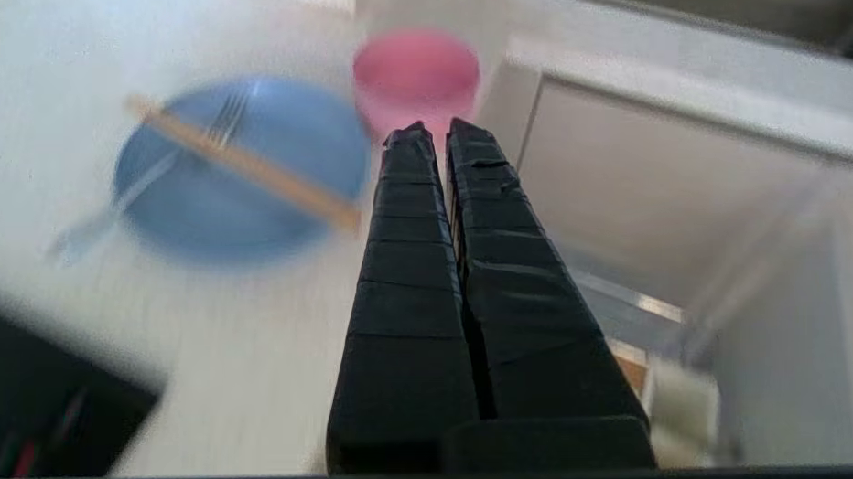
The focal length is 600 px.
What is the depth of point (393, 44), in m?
0.558
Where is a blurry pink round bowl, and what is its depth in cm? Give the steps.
Position in the image: (415, 74)
Opposite edges: (352, 77), (476, 96)
Size in the image = √((476 − 352)² + (96 − 77)²) = 125 px
True size ≈ 11.0 cm
Distance from the camera = focal length × true size ÷ size in the image = 600 × 11.0 ÷ 125 = 52.8 cm
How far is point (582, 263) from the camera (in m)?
0.897
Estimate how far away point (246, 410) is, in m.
0.367
